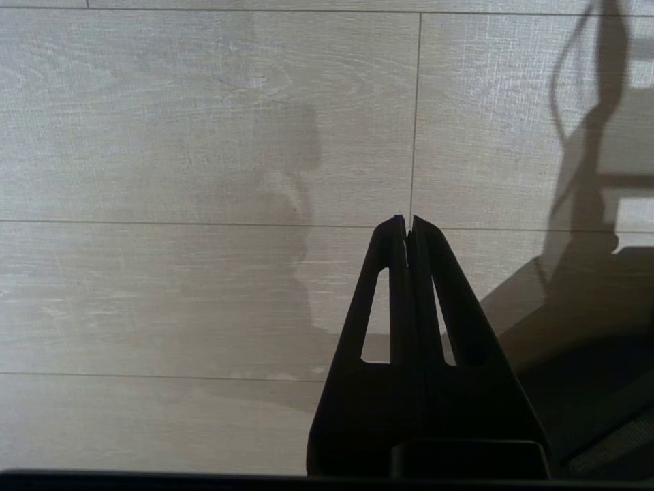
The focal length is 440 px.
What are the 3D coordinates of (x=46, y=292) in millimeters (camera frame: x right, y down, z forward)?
(-312, 53, 522)

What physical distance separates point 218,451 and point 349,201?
38.5cm

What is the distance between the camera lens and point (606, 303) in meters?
0.45

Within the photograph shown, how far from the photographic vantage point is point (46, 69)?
427 millimetres

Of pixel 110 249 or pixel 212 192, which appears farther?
pixel 110 249

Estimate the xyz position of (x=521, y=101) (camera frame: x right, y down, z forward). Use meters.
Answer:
(0.178, -0.131, 0.388)

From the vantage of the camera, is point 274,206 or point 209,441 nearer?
point 274,206

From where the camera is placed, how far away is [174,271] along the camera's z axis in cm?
49.3

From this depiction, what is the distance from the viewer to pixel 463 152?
0.41 m

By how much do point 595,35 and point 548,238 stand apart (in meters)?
0.19

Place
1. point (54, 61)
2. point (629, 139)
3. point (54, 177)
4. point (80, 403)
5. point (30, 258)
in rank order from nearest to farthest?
point (629, 139), point (54, 61), point (54, 177), point (30, 258), point (80, 403)

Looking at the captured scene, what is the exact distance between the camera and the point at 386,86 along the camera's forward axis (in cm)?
39.7

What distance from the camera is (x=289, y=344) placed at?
51.4cm

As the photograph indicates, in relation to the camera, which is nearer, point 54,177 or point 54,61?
point 54,61

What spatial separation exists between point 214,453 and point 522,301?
43.8cm

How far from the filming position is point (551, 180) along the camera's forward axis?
1.348 ft

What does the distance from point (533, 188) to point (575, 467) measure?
0.25 meters

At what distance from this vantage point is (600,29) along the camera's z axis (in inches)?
14.08

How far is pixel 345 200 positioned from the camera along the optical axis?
441mm

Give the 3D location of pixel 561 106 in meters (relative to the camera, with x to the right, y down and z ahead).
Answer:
(0.215, -0.128, 0.385)

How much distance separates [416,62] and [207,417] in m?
0.48

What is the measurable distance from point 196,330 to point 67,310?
148 millimetres

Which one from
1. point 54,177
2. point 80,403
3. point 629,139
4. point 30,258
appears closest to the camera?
point 629,139
